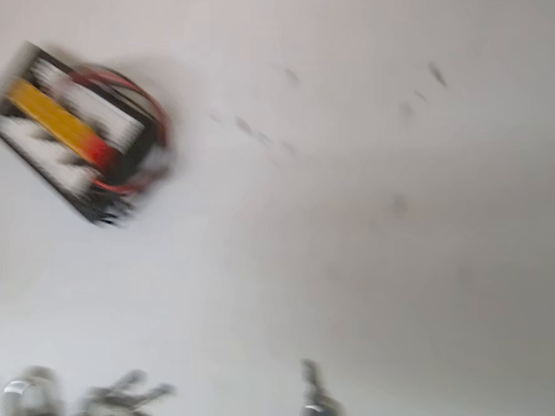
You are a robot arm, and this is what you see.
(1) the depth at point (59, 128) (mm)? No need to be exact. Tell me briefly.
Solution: Relative to the camera, point (59, 128) sits at a depth of 258 millimeters.
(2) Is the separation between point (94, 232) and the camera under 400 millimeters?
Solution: Yes.
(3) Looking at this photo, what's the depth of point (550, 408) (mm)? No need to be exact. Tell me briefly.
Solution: Point (550, 408) appears at a camera distance of 192 millimeters.
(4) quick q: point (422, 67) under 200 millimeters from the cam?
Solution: No.
